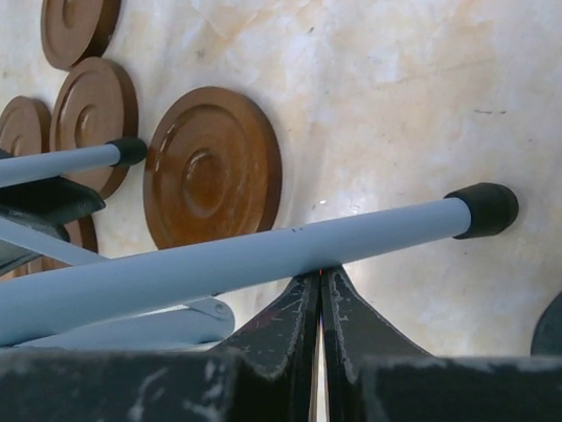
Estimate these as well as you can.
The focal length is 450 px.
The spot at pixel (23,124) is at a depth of 43.2 cm.
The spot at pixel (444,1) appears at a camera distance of 18.3 cm.
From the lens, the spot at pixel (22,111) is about 43.5 cm away.
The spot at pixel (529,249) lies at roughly 15.8 cm from the camera.
